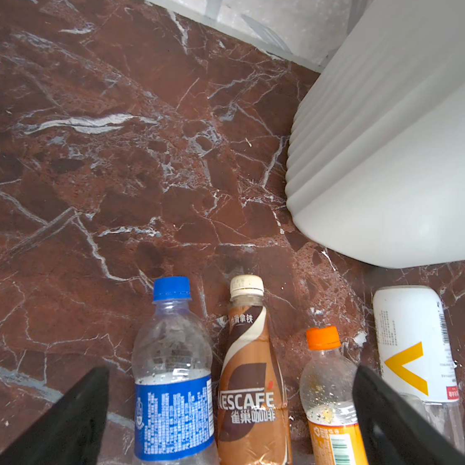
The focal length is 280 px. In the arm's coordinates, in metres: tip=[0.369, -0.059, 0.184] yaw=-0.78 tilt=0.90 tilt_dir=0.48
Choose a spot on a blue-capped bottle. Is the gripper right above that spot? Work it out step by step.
Blue-capped bottle: at (172, 354)
Spot straight below the gripper: (166, 364)
Error right in the image ~ 0.003 m
Error up in the image ~ 0.006 m
Image right, in the arm's axes = (cos(yaw), sin(yaw)) = (cos(-0.78), sin(-0.78)) = (0.711, -0.703)
Image up, in the arm's axes = (-sin(yaw), cos(yaw)) = (0.703, 0.711)
Move = error right * image right + error up * image up = 0.003 * (0.711, -0.703) + 0.006 * (0.703, 0.711) = (0.006, 0.002) m
Target = tip + move = (0.369, -0.059) + (0.006, 0.002) = (0.375, -0.057) m
Length of the move = sqrt(0.006**2 + 0.002**2) = 0.006 m
Lined up (within 0.02 m)? 0.006 < 0.02, so yes
